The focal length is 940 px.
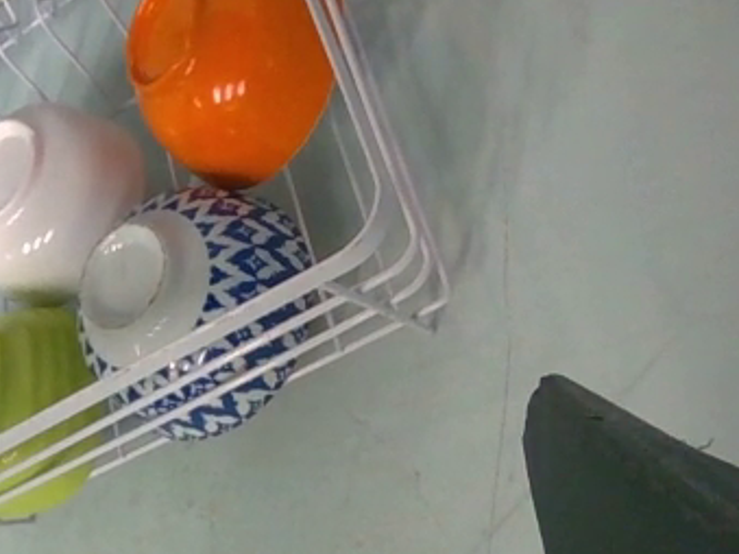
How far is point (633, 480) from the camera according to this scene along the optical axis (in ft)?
0.361

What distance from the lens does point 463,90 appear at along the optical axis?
1.421 ft

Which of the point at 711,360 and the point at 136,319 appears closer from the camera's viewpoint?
the point at 711,360

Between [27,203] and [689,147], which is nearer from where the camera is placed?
[689,147]

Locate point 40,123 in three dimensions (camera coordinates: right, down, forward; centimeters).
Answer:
(-16.2, -7.6, 44.9)

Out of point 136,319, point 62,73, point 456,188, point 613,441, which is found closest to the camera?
point 613,441

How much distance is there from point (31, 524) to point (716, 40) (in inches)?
15.22

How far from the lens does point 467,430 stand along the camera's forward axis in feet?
1.231

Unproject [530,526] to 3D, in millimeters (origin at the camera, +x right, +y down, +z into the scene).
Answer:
(58, 92, 352)

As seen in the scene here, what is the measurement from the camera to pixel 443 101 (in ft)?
1.426

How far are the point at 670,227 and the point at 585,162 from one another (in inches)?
1.80

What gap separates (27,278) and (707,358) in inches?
11.98

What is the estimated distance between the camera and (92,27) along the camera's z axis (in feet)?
1.908

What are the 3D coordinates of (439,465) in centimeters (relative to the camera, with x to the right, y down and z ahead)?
(2.6, 7.5, 37.6)

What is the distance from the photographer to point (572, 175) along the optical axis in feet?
1.289

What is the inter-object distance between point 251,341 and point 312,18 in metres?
0.127

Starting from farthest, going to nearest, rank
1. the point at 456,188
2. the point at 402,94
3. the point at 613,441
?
the point at 402,94 > the point at 456,188 > the point at 613,441

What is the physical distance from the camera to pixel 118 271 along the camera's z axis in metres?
0.385

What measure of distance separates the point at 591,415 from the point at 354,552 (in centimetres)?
27.3

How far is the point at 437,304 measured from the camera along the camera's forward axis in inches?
15.57

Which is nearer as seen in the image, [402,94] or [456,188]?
[456,188]

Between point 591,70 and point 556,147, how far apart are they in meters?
0.036

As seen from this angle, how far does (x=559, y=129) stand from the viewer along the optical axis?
403 mm
